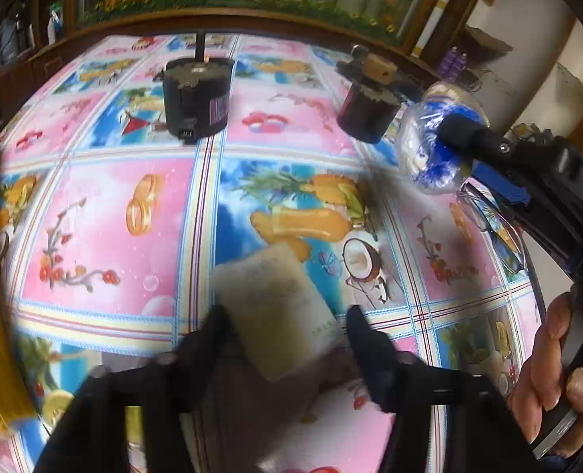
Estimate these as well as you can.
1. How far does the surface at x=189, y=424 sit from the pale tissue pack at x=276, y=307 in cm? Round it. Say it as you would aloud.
Eight centimetres.
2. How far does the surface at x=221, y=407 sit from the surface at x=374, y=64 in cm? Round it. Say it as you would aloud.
Thirty centimetres.
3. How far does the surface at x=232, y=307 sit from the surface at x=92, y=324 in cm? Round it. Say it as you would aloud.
Nine centimetres.
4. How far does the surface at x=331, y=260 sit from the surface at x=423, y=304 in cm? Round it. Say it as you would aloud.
Eight centimetres.
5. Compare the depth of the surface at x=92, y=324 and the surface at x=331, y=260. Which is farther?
The surface at x=331, y=260.
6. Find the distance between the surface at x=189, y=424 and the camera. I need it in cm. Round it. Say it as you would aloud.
Nine centimetres.
